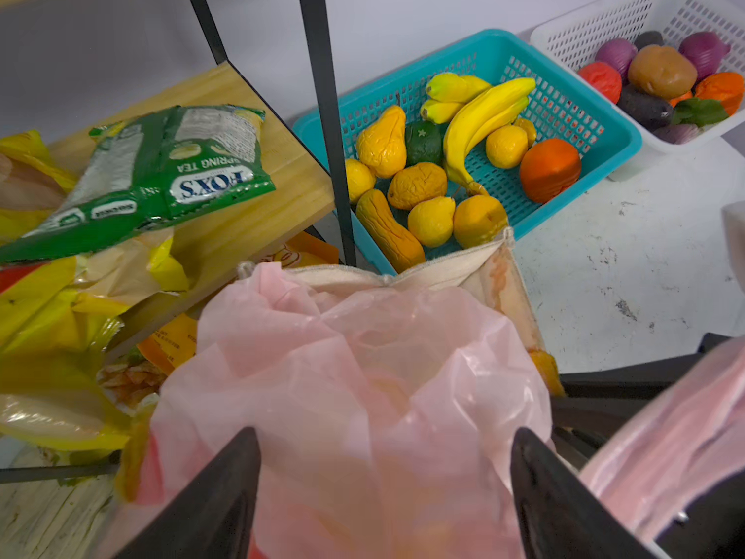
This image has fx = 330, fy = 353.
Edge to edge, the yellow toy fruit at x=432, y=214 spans 0.053 m.
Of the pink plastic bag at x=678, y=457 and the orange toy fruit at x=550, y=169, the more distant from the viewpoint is the orange toy fruit.
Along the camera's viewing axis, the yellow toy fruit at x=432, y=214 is 0.398 m out.
